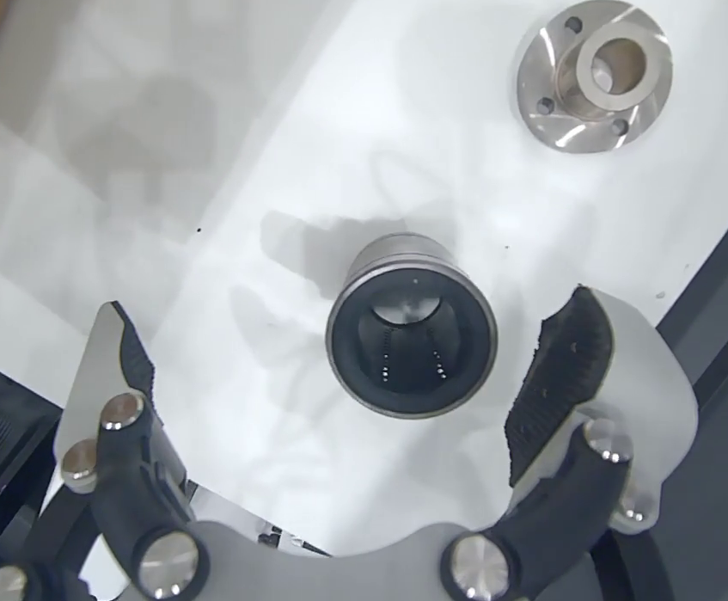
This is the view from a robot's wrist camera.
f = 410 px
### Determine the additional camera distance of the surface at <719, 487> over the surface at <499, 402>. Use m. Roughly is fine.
0.24 m

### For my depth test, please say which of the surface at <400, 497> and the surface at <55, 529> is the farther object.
the surface at <400, 497>

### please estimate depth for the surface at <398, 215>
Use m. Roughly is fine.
0.19 m

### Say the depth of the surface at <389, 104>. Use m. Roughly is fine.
0.18 m

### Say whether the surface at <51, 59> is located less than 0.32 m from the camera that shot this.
yes

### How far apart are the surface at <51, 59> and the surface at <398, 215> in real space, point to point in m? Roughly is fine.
0.18 m

